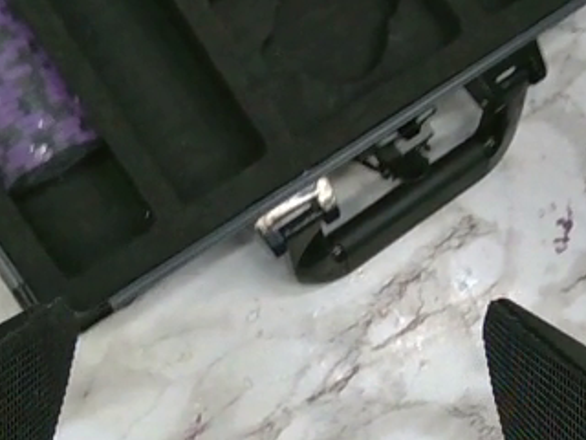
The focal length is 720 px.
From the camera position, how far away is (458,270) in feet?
1.204

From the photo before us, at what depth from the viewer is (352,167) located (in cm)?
35.5

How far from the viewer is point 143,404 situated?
324 mm

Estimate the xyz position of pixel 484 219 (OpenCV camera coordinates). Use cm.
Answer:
(10.0, -0.1, 37.3)

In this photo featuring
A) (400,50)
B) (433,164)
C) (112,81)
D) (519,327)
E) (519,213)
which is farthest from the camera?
(519,213)

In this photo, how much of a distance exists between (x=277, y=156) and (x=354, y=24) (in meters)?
0.078

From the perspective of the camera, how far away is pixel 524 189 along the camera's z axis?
0.380 m

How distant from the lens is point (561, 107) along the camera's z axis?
0.389 meters

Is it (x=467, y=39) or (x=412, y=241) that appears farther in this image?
(x=412, y=241)

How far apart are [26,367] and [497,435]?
29.7 centimetres

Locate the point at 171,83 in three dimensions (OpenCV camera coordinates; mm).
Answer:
(-50, -56, 299)

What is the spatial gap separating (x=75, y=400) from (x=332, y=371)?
119 millimetres

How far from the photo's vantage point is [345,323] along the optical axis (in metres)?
0.350

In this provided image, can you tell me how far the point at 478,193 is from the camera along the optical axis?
373 mm

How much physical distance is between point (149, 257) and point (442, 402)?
17.5 cm

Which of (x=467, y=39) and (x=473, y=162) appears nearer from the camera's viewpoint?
(x=467, y=39)

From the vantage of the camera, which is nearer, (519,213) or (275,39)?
(275,39)

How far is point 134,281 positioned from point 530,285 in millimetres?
215

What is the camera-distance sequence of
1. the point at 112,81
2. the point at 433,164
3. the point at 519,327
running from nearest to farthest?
the point at 519,327 → the point at 112,81 → the point at 433,164

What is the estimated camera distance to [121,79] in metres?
0.294

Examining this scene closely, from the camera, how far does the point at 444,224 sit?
0.367 metres

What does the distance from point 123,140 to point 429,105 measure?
12.7cm

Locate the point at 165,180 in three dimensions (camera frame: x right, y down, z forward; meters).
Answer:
(-0.048, -0.015, 0.275)
